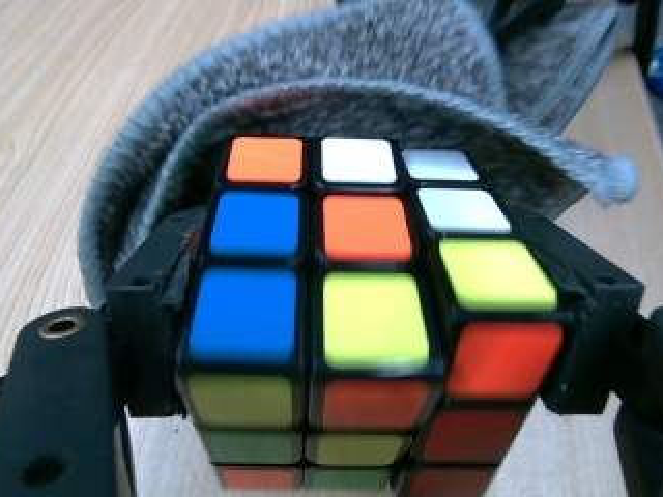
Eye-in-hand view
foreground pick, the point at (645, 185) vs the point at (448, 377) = point at (448, 377)
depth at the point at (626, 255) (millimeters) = 192
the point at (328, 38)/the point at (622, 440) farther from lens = point at (328, 38)
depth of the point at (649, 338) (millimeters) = 68
